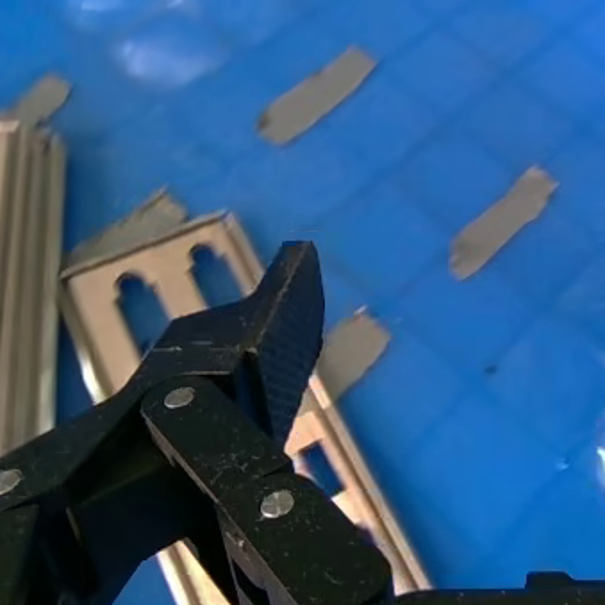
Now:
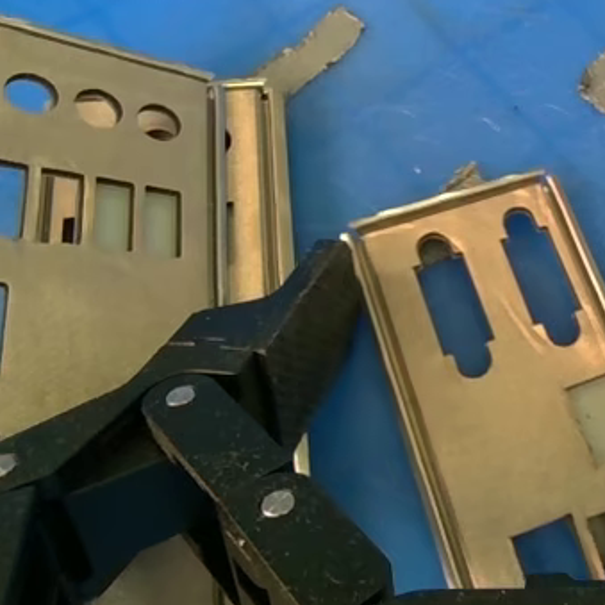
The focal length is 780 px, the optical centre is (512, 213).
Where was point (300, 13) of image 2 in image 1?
[15, 82]
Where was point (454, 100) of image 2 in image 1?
[148, 142]
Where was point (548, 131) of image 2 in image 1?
[227, 160]
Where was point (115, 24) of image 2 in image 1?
out of view
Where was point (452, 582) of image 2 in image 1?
hidden
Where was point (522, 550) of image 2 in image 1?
hidden
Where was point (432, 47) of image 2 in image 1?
[131, 102]
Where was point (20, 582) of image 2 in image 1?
on the gripper
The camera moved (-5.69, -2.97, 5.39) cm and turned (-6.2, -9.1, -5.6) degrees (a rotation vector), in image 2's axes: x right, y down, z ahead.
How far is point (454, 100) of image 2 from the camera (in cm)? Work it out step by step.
In image 1: (148, 142)
Lens distortion: small
With the camera's turn undone = (148, 142) rotated by (6.2, 9.1, 5.6) degrees = (297, 34)
Shift in x = 297 − 454 = -157 px
Pixels from centre = 297 − 512 = -215 px
Depth = (focal length × move right − pixels from centre × move ahead) / shift = (780 × (-5.69) − (-215) × 5.39) / (-157) = (-4438.2 − (-1158.85)) / (-157) = -3279.35 / (-157) = 20.9 cm
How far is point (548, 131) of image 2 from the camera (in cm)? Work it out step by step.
In image 1: (227, 160)
Lens distortion: small
With the camera's turn undone = (227, 160) rotated by (6.2, 9.1, 5.6) degrees = (368, 57)
Shift in x = 368 − 548 = -180 px
Pixels from centre = 368 − 512 = -144 px
Depth = (focal length × move right − pixels from centre × move ahead) / shift = (780 × (-5.69) − (-144) × 5.39) / (-180) = (-4438.2 − (-776.16)) / (-180) = -3662.04 / (-180) = 20.3 cm
